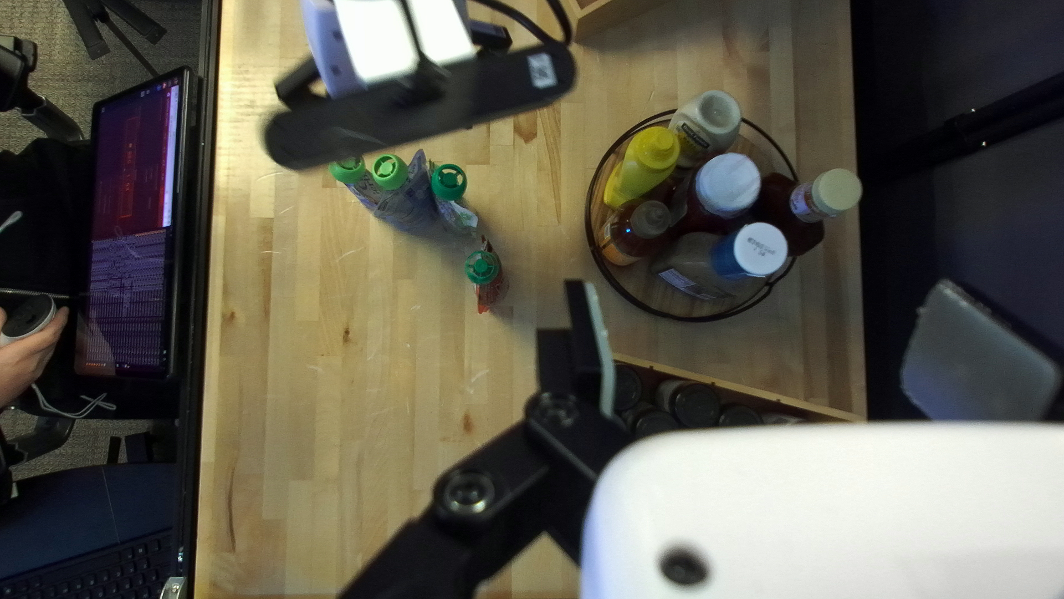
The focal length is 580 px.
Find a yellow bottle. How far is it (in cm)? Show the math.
Pixel: (651, 152)
Edges: (624, 159), (661, 181)
Size in the image = √((661 − 624)² + (181 − 159)²) = 43 px
True size ≈ 4.1 cm
Distance = focal length × true size / size in the image = 580 × 4.1 / 43 = 55.3 cm
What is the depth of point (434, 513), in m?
0.103
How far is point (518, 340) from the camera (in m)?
0.677
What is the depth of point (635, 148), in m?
0.534
